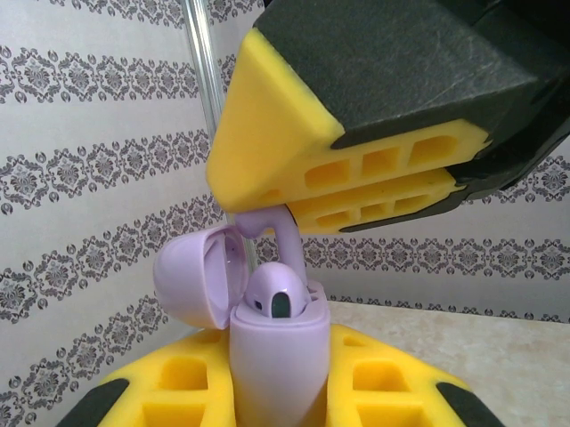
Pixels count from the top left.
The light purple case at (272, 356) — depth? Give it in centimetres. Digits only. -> 6.1
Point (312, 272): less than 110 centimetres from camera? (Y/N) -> Y
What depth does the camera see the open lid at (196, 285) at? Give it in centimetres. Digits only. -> 6.6
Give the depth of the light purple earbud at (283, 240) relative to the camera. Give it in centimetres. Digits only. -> 8.9
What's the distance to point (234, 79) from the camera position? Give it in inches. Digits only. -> 3.1
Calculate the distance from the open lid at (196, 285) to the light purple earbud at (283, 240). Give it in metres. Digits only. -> 0.029
